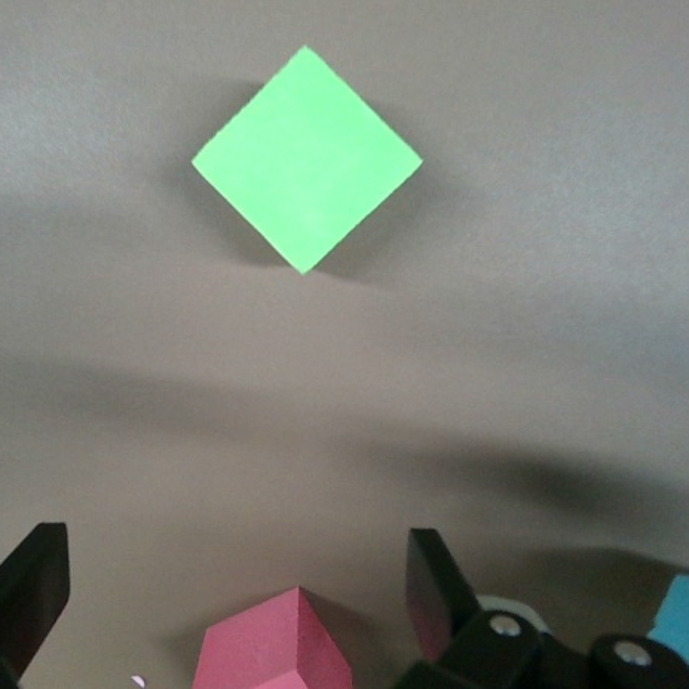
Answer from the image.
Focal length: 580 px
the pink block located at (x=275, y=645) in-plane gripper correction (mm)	right by 10, down by 95
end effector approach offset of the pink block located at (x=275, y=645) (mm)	103
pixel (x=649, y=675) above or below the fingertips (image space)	below
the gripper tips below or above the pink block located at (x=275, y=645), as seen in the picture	above
